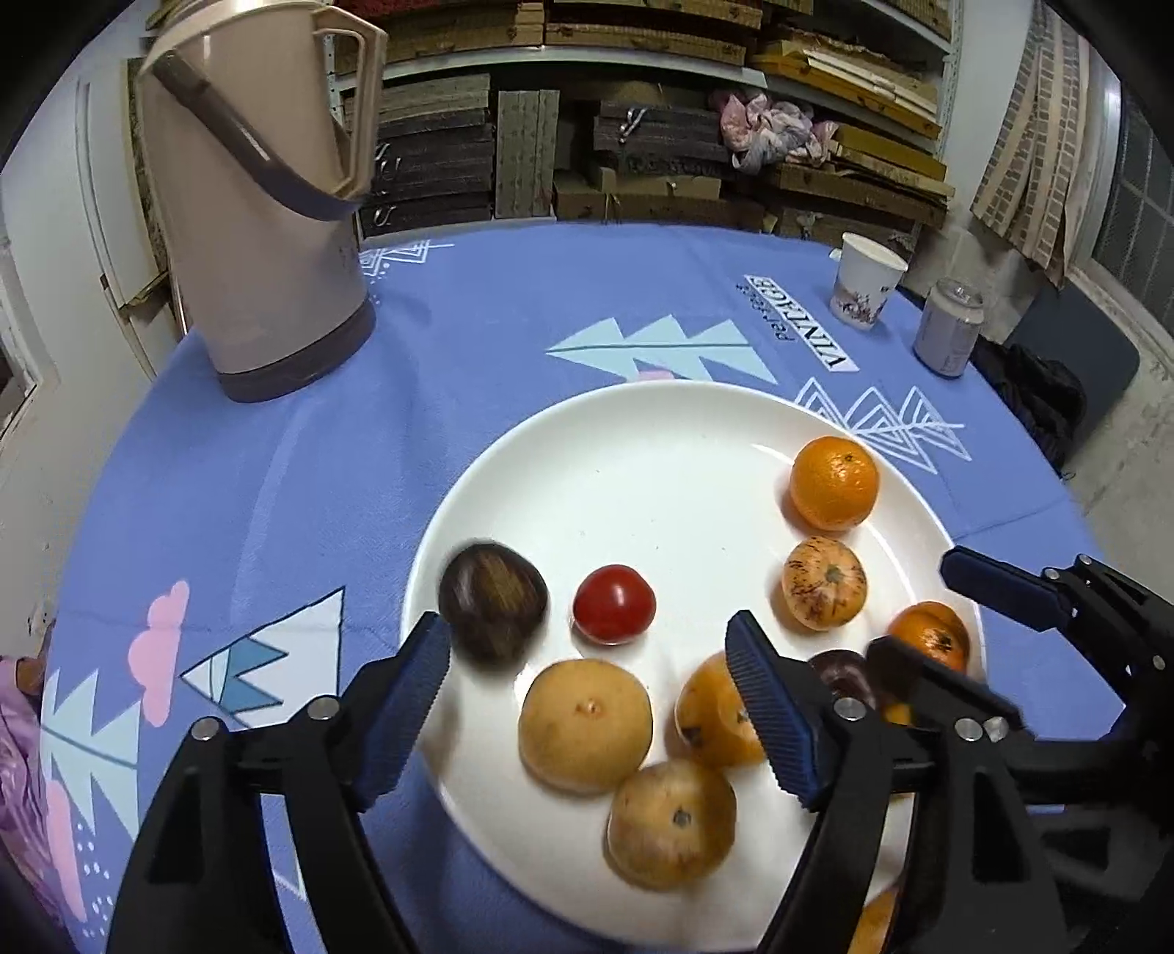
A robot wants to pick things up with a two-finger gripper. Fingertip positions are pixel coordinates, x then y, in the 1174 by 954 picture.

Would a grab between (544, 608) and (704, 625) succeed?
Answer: No

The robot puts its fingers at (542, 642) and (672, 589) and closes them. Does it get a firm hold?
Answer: No

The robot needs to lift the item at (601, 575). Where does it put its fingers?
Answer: [[602, 687], [619, 553]]

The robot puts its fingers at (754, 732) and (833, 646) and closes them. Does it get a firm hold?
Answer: No

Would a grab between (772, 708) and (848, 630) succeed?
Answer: No

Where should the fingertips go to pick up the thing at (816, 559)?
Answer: [[766, 547], [854, 648]]

